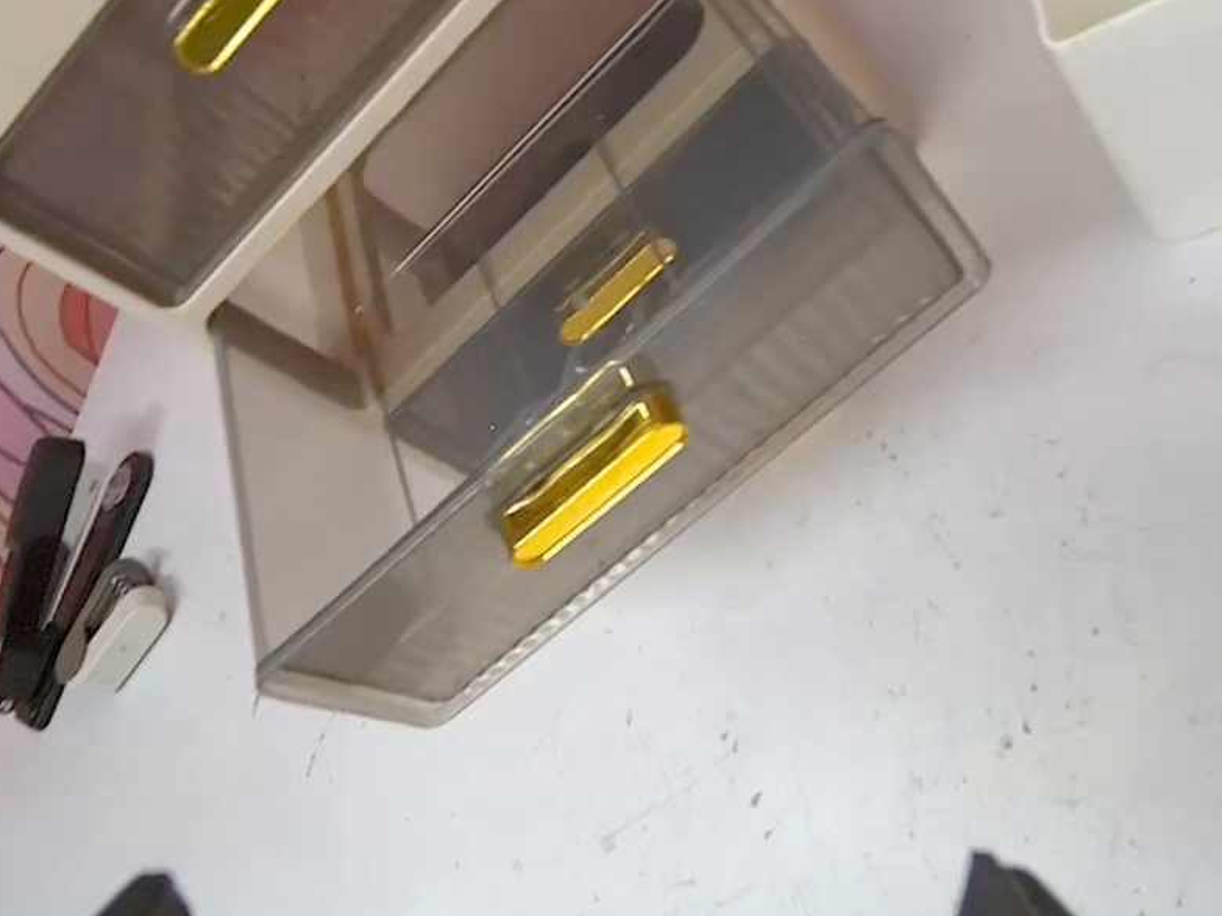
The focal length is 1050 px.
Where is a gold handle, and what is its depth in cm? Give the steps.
Location: (643, 434)
Opposite edges: (511, 548), (676, 408)
Size in pixels = sqrt((676 - 511)^2 + (548 - 408)^2) = 216 px
Physical size ≈ 5.1 cm
Distance from the camera = focal length * physical size / size in pixels = 1050 * 5.1 / 216 = 24.8 cm
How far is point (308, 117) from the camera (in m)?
0.31
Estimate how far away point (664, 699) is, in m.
0.35
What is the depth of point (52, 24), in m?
0.28
